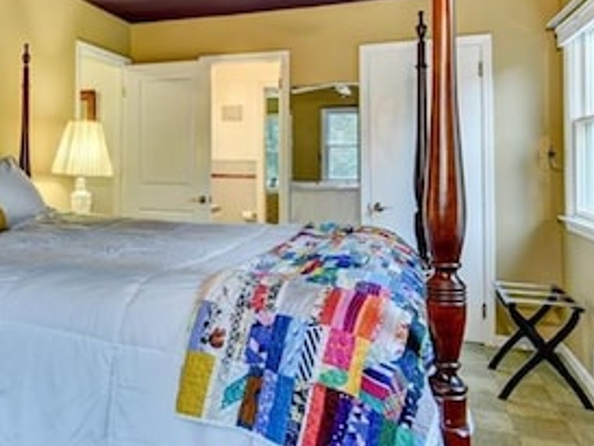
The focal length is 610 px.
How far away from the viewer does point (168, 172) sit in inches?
198

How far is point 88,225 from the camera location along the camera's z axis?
110 inches

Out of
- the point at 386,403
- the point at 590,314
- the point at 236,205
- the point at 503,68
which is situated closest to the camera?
the point at 386,403

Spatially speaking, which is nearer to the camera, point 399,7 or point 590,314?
point 590,314

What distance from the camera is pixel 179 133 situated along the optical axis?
4995 millimetres

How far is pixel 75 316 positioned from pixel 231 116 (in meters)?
5.47

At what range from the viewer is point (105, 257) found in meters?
1.92

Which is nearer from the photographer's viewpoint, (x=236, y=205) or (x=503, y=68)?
(x=503, y=68)

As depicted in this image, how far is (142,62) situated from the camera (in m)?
5.23

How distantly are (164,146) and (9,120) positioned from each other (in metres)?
1.68

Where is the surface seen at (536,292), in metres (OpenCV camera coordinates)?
(1.37, 0.38, 4.30)

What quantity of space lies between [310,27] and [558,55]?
5.54 feet

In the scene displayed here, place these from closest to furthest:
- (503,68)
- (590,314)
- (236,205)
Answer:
(590,314)
(503,68)
(236,205)

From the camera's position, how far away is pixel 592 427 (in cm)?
350

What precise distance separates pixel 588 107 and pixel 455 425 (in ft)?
10.3

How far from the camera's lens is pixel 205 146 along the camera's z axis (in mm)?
4938

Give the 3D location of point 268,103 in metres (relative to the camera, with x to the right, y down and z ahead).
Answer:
(-0.27, -1.07, 5.45)

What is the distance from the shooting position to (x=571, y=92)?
4326 mm

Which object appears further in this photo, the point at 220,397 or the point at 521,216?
the point at 521,216

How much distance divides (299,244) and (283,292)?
2.67ft

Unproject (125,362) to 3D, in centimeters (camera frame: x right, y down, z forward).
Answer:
(-42, 33, 146)

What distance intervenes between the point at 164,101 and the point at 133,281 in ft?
12.2

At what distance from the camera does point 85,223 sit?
2891 mm
